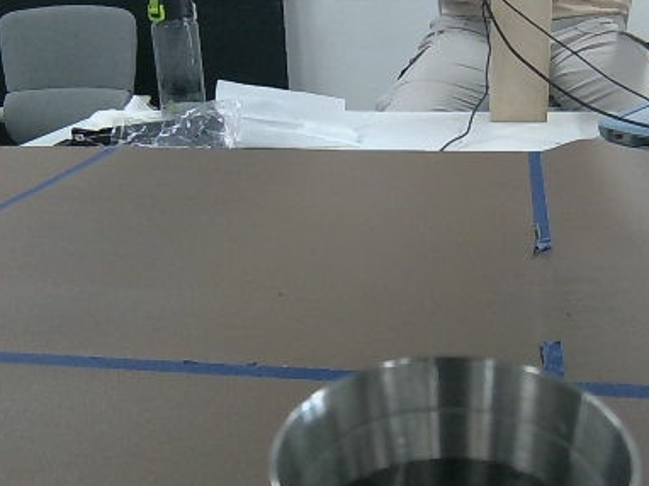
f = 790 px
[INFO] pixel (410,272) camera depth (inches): 17.9
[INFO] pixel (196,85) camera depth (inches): 48.1
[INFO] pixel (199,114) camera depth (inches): 41.0
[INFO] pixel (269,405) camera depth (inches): 13.1
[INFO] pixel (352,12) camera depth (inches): 99.3
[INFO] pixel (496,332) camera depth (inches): 15.0
